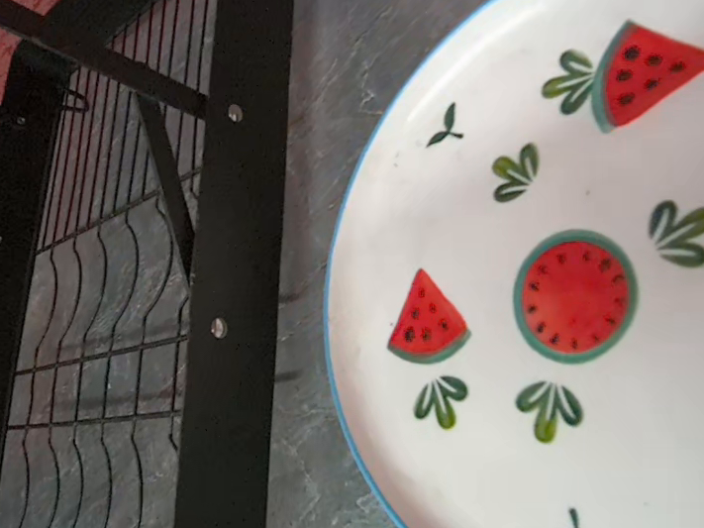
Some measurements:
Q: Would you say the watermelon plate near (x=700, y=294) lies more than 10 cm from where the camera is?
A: yes
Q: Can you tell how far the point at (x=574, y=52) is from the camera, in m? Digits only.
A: 0.252
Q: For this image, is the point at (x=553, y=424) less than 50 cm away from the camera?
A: yes
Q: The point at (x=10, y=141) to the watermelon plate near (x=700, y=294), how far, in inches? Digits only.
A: 18.7
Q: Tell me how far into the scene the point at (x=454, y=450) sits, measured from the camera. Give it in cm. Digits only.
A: 24.6
